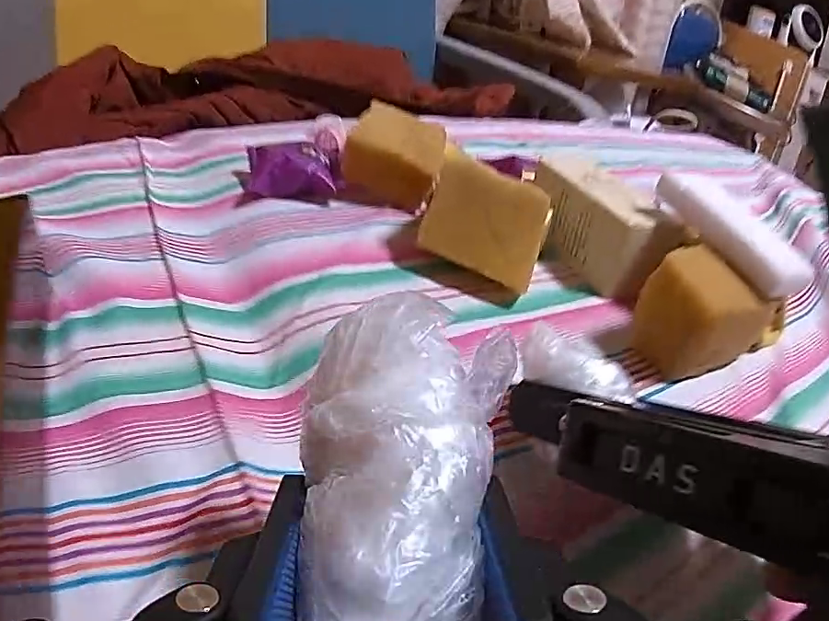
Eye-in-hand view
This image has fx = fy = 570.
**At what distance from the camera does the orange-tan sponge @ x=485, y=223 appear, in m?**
about 0.28m

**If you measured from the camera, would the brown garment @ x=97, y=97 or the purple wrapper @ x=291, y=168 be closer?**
the purple wrapper

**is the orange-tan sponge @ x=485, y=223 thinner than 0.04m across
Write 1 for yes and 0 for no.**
0

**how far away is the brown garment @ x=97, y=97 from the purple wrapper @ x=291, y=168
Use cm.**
about 34cm

